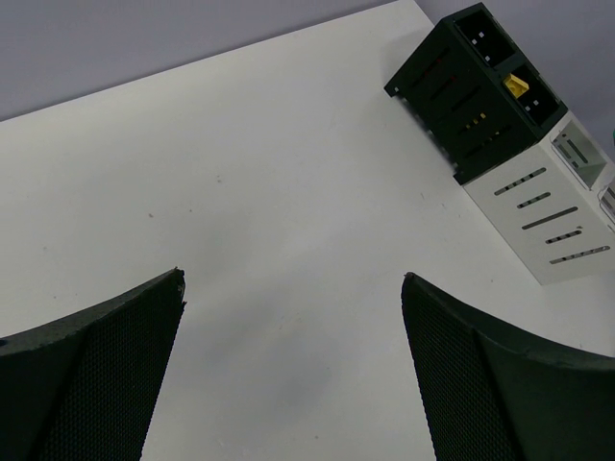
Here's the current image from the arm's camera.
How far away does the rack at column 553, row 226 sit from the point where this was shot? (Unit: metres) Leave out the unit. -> 0.492
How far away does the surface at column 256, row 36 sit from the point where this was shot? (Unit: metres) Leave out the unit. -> 0.495
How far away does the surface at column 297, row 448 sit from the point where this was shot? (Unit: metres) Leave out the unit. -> 0.352
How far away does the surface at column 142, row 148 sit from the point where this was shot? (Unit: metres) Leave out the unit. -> 0.391
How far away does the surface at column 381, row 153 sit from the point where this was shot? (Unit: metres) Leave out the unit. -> 0.518
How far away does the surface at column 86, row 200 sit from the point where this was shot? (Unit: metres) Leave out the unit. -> 0.353
